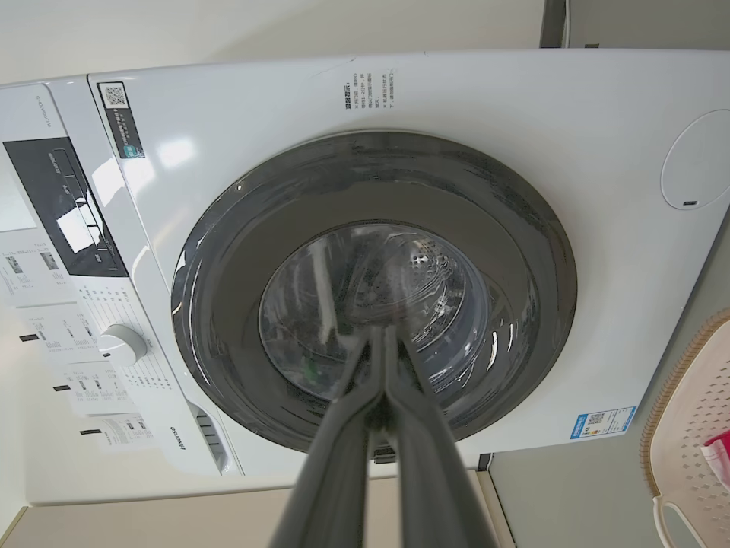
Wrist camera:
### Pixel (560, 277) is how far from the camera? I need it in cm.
44.3 centimeters from the camera.

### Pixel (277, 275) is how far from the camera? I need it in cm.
46.9 centimeters from the camera.

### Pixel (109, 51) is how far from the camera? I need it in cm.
87.8 centimeters from the camera.

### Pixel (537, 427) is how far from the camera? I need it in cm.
62.8 centimeters from the camera.

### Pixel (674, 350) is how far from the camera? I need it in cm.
57.1 centimeters from the camera.

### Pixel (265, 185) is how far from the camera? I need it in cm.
37.7 centimeters from the camera.

